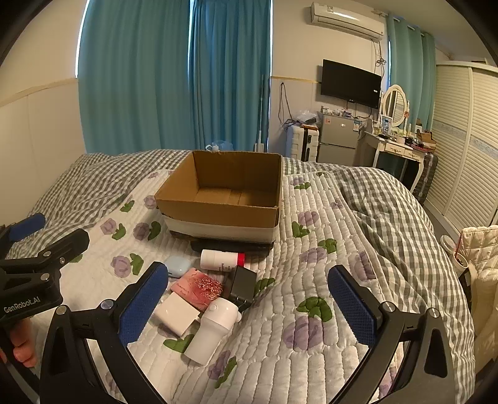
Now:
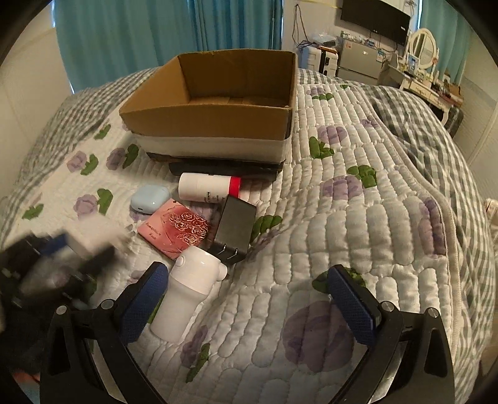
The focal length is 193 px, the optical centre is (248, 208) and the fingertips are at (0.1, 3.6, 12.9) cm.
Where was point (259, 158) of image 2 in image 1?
[256, 240]
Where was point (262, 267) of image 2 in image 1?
[265, 307]
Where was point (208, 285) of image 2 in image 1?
[230, 323]
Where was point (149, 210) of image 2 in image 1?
[178, 274]
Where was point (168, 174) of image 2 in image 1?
[187, 249]
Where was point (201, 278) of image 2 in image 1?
[226, 318]
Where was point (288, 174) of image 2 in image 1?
[277, 250]
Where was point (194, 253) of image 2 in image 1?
[221, 302]
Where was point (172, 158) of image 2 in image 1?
[190, 237]
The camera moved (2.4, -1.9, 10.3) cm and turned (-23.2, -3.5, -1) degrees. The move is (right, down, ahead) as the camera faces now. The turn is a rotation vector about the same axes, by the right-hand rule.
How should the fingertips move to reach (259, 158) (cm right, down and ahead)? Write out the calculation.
Same point in image 1: (256, 240)
Lens distortion: small
Without the rotation = (256, 240) rotated by (23.2, 3.5, 1) degrees = (268, 161)
Parallax in x = 268 - 259 = 9 px, too small to triangulate
Depth by eye ≈ 23.0 cm
Right of the camera ≈ 1.2 cm
Down from the camera ≈ -6.2 cm
Offset = (right, down, depth) - fingertips = (1.2, -6.2, 23.0) - (0.1, 3.6, 12.9) = (1.1, -9.8, 10.1) cm
Between the fingers? no
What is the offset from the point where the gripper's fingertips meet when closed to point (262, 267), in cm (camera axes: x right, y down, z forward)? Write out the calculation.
Same point in image 1: (265, 307)
Lens distortion: too large to triangulate
Depth by eye ≈ 15.3 cm
Right of the camera ≈ 1.1 cm
Down from the camera ≈ 4.9 cm
Offset = (right, down, depth) - fingertips = (1.1, 4.9, 15.3) - (0.1, 3.6, 12.9) = (1.0, 1.3, 2.4) cm
Between the fingers? no
